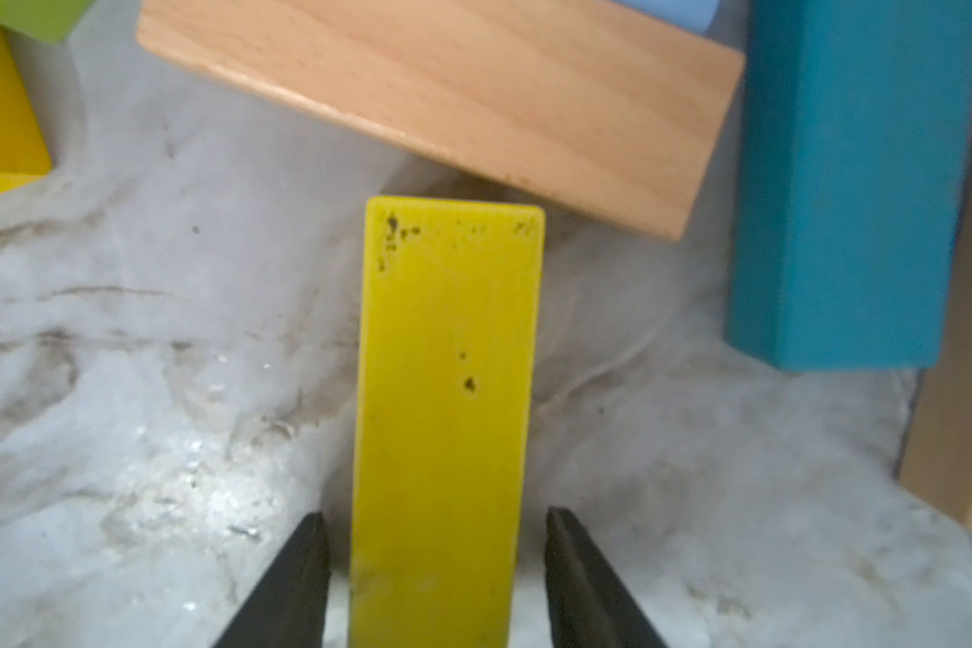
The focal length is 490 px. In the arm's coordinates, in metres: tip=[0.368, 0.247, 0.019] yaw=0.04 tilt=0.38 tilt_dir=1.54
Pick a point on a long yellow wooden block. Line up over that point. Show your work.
Long yellow wooden block: at (452, 257)
Spot straight below the gripper: (443, 538)
Error right in the picture ≈ 0.001 m
Error up in the picture ≈ 0.053 m
Picture right, in the arm's axes = (cos(yaw), sin(yaw)) = (cos(0.04), sin(0.04)) = (0.999, 0.040)
Picture up, in the arm's axes = (-sin(yaw), cos(yaw)) = (-0.040, 0.999)
Move = error right × picture right + error up × picture up = 0.001 × (0.999, 0.040) + 0.053 × (-0.040, 0.999) = (-0.001, 0.053) m
New position = tip + move = (0.368, 0.247) + (-0.001, 0.053) = (0.367, 0.300) m
Length of the move = √((-0.001)² + 0.053²) = 0.053 m
Lined up before the move (within 0.02 m)? 0.053 ≥ 0.02, so no
